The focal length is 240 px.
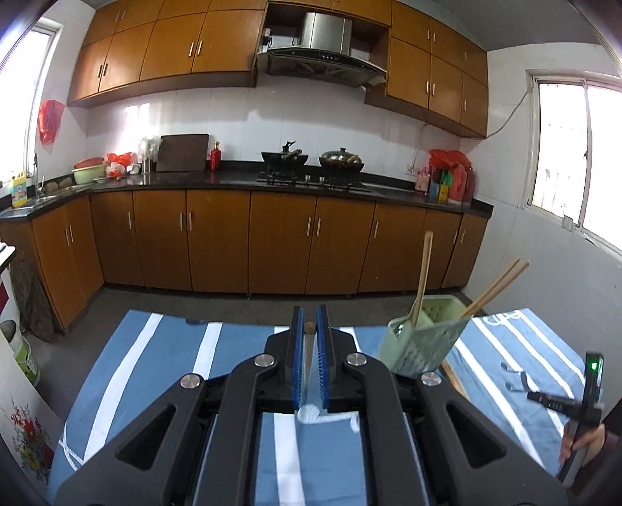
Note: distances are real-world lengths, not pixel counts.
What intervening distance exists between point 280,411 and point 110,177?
2072 millimetres

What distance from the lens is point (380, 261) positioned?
1.63m

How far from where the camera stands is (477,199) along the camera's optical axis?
1.80 meters

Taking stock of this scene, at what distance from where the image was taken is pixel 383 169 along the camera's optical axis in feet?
6.35

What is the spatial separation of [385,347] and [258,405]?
327mm

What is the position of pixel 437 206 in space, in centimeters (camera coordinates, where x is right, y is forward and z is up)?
(91.2, 153.5, 32.9)

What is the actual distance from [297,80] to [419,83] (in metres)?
0.95

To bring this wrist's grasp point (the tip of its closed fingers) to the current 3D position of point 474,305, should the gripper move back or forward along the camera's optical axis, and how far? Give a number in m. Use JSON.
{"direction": "forward", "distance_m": 0.168}

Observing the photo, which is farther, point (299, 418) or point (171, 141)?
point (171, 141)

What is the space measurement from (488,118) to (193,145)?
2.58 meters

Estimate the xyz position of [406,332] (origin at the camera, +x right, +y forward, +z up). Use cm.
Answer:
(12.9, 29.2, -10.7)

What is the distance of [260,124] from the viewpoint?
162.7cm

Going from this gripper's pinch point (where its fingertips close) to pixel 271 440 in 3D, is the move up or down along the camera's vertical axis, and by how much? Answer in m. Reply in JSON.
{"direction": "down", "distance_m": 0.209}

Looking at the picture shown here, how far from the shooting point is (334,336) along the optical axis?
0.09 m

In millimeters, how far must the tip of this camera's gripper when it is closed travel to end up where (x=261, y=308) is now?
1438

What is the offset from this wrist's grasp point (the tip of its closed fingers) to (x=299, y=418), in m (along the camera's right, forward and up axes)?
(-0.015, 0.147, -0.197)

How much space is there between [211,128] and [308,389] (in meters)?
1.86

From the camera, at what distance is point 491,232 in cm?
165.4

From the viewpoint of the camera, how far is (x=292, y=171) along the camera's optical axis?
4.979 ft

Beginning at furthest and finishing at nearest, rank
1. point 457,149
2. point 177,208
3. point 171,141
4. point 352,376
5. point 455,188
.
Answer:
point 457,149 → point 455,188 → point 171,141 → point 177,208 → point 352,376

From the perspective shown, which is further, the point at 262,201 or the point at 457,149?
the point at 457,149

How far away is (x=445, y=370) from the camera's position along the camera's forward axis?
1.208ft

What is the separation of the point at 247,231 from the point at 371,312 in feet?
3.21

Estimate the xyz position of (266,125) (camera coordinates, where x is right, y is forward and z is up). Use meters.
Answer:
(-0.336, 1.639, 0.971)

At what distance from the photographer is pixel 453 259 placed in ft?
5.75

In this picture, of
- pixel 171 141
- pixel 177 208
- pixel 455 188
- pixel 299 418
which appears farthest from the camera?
pixel 455 188

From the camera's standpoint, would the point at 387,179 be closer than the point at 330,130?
No
